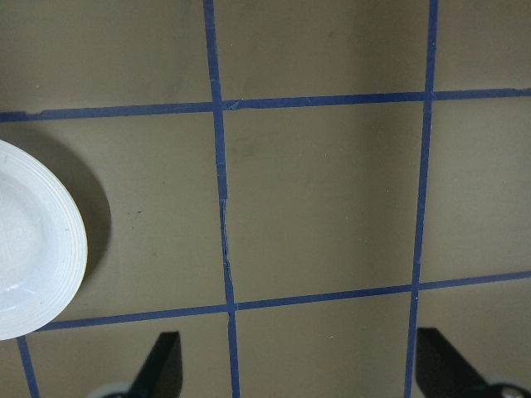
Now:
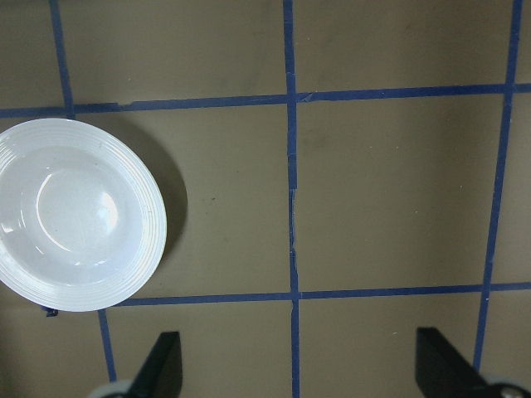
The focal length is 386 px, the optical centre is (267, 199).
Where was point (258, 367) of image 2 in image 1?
[196, 383]
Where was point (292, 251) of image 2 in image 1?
[226, 262]
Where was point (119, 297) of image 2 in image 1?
[38, 322]
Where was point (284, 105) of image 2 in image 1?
[210, 113]
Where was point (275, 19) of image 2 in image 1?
[197, 24]
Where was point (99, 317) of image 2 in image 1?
[18, 345]
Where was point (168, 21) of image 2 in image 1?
[80, 24]
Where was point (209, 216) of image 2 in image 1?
[135, 231]
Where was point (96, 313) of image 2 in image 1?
[15, 340]
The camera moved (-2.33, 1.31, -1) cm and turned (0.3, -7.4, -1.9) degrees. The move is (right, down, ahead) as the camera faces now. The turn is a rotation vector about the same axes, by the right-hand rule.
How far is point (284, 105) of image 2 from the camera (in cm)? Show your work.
In image 1: (210, 113)
Lens distortion: small
Without the rotation = (210, 113) rotated by (-0.3, 7.4, 1.9) degrees = (263, 115)
Parallax in x = 263 - 284 = -21 px
Pixels from centre = 263 - 267 = -4 px
Depth = (focal length * move right - pixels from centre * move ahead) / parallax = (386 * (-2.33) - (-4) * (-1)) / (-21) = (-899.38 - 4) / (-21) = -903.38 / (-21) = 43.0 cm
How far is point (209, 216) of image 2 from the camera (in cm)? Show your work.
In image 1: (135, 231)
Lens distortion: small
Without the rotation = (135, 231) rotated by (-0.3, 7.4, 1.9) degrees = (188, 228)
Parallax in x = 188 - 209 = -21 px
Pixels from centre = 188 - 267 = -79 px
Depth = (focal length * move right - pixels from centre * move ahead) / parallax = (386 * (-2.33) - (-79) * (-1)) / (-21) = (-899.38 - 79) / (-21) = -978.38 / (-21) = 46.6 cm
